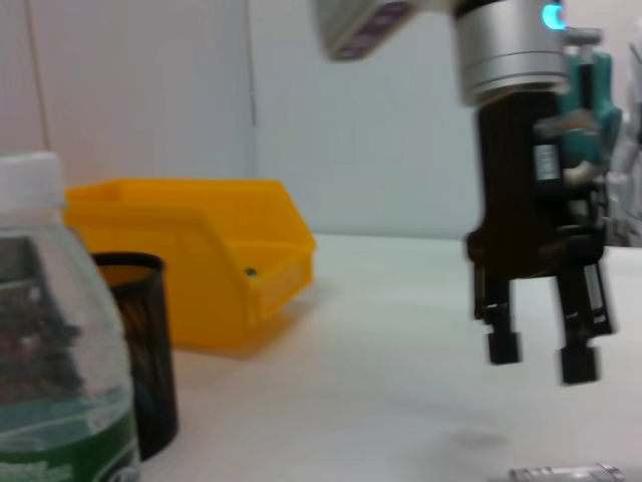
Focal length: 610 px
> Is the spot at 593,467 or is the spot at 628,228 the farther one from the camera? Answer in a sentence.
The spot at 628,228 sits farther back.
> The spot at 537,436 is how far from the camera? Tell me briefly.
358 millimeters or so.
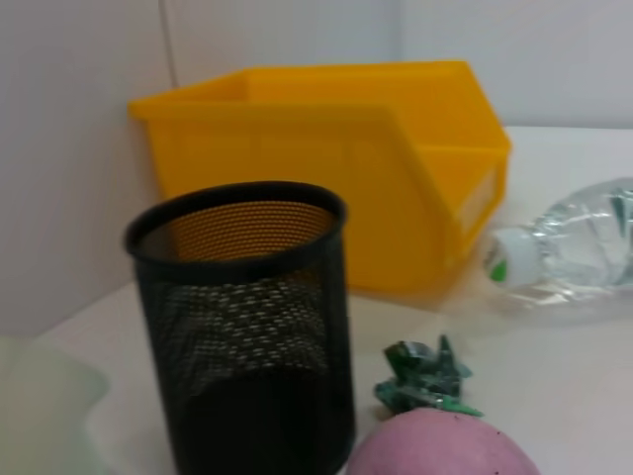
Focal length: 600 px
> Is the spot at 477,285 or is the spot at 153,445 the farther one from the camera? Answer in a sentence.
The spot at 477,285 sits farther back.
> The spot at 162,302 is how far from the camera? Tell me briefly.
206 millimeters or so.
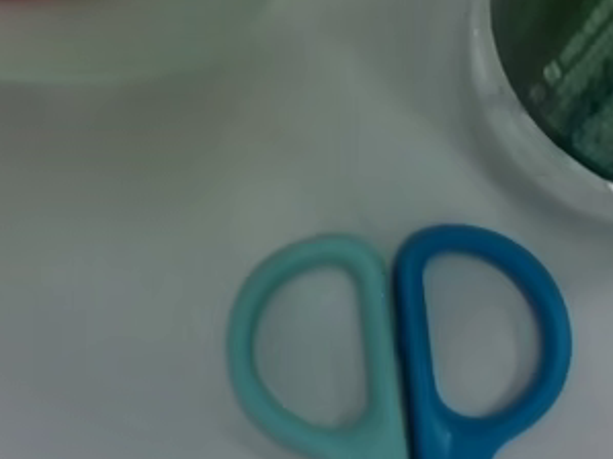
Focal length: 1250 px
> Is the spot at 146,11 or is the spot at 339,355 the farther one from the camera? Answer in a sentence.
The spot at 339,355 sits farther back.
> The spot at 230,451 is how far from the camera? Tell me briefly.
201 millimeters or so.
